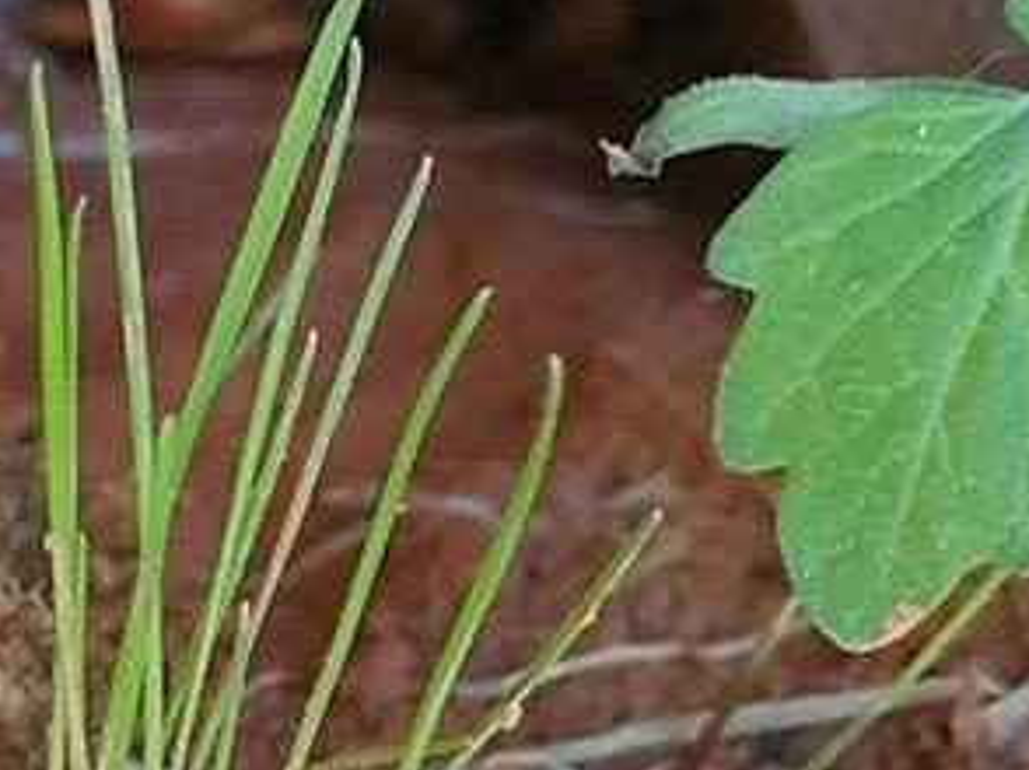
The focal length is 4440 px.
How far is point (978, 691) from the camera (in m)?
0.233
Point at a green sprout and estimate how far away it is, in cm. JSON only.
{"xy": [204, 666], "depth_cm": 19.0}
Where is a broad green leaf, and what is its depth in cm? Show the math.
Position in the image: (936, 351)
Endpoints: (901, 631), (950, 92)
Apparent size = √((950 − 901)² + (631 − 92)²) = 541 px
True size ≈ 2.4 cm
Depth = focal length × true size ÷ apparent size = 4440 × 2.4 ÷ 541 = 19.7 cm
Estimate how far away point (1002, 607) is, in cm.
24.3
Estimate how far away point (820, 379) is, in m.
0.193
